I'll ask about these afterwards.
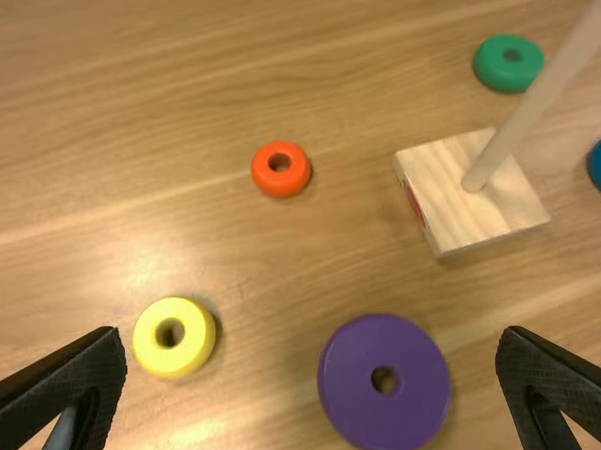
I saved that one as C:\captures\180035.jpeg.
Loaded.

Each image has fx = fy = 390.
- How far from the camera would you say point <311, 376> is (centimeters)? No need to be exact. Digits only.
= 24
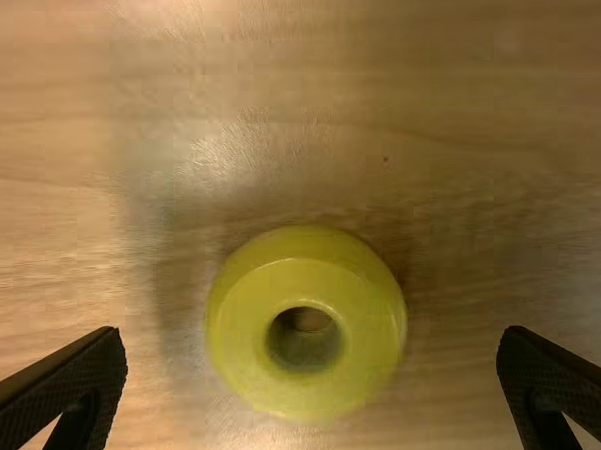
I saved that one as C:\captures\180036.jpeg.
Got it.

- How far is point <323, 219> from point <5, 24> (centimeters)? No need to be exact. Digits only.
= 9
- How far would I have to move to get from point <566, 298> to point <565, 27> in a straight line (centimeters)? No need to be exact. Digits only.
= 7
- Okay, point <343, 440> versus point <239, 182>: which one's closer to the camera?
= point <239, 182>
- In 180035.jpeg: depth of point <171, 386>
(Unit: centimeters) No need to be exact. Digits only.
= 24
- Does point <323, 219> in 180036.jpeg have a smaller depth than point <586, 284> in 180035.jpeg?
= yes
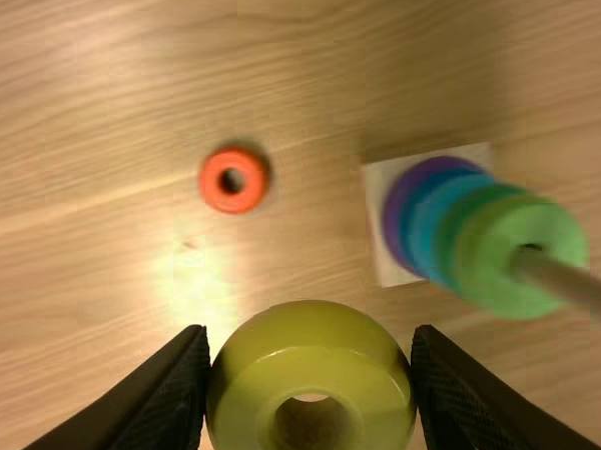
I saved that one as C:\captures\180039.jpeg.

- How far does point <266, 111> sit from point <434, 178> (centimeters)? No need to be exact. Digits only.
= 11
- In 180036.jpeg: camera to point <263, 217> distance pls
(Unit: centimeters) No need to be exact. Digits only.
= 10
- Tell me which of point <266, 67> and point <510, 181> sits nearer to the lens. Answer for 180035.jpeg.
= point <510, 181>
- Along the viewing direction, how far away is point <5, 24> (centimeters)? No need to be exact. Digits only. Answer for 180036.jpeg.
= 9
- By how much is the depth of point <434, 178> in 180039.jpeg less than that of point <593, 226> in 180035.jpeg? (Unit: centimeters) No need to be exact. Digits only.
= 7
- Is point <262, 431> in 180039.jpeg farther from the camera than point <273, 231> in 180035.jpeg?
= no
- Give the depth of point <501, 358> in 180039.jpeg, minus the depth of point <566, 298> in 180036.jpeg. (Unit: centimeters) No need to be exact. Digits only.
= 20
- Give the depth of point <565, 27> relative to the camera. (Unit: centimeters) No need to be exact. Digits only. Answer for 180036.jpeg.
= 9
